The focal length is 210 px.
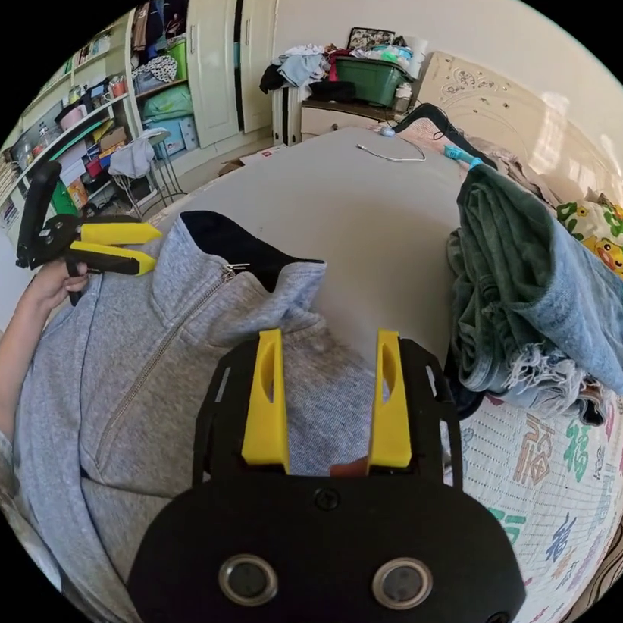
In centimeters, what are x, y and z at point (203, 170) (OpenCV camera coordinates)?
(-94.4, -123.4, 151.1)

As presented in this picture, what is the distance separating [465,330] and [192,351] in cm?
25.6

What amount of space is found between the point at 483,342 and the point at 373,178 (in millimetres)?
413

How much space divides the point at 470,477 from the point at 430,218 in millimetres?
396

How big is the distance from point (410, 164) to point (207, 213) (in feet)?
1.810

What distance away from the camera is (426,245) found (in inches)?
11.49

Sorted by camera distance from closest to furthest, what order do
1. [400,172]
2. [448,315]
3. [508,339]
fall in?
[508,339], [448,315], [400,172]

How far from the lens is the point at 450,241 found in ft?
0.901

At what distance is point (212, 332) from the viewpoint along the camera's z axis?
0.609ft

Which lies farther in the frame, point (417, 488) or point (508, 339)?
point (508, 339)

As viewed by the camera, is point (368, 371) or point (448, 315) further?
point (448, 315)

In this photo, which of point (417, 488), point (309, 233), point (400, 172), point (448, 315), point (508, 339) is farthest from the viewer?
point (400, 172)

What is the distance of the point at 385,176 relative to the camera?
41.7cm

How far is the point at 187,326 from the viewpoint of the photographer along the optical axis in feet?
0.640

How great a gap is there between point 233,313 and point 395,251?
0.226 metres

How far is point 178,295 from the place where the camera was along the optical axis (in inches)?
8.43

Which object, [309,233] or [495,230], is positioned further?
[309,233]

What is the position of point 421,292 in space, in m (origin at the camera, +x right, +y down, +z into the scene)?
(0.136, -0.026, 0.244)

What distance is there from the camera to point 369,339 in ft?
0.681

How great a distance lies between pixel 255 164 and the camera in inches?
17.33

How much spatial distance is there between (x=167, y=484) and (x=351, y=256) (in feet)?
1.040

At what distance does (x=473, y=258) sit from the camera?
169mm

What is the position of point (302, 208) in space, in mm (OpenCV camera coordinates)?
(-16, -168, 328)
